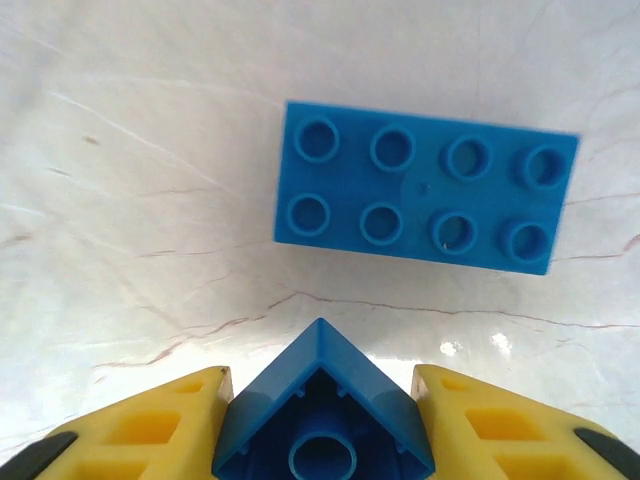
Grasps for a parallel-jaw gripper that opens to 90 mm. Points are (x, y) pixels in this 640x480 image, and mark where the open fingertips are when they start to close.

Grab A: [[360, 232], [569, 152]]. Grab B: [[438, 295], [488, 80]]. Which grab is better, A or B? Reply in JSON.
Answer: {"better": "B", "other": "finger_hits_object"}

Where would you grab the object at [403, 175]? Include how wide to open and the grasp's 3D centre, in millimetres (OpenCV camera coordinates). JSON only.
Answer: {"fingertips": [[392, 287], [428, 74]], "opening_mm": 54, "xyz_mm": [24, -14, 100]}

